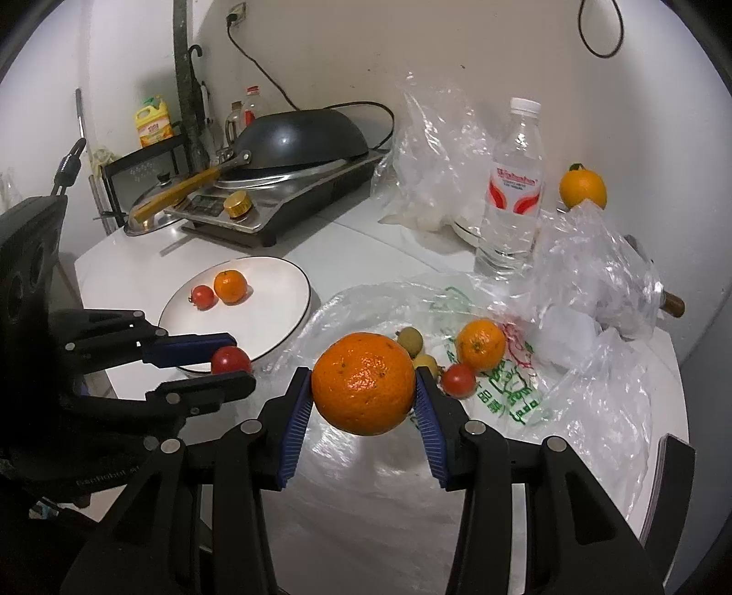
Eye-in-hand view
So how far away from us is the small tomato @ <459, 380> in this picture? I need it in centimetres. roughly 20.7 centimetres
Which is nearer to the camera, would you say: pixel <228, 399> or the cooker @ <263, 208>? pixel <228, 399>
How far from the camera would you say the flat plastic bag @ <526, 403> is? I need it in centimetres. roughly 20.1 centimetres
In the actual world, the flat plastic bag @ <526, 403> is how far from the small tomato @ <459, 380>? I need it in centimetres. roughly 7.1 centimetres
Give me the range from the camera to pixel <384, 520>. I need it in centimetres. roughly 14.4 centimetres
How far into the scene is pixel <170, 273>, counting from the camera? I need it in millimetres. roughly 379 millimetres
